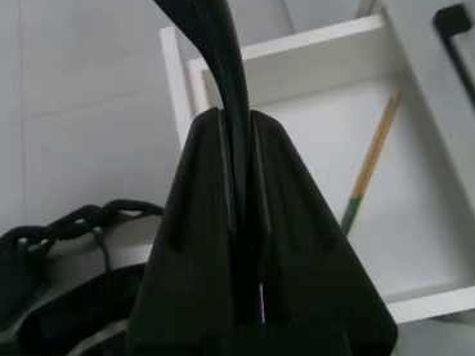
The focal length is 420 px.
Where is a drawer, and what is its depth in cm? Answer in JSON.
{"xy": [327, 72], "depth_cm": 57.2}
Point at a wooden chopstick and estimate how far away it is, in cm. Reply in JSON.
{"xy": [367, 169], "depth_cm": 57.3}
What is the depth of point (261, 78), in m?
0.556
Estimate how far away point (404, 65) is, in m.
0.590
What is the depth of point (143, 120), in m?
1.090
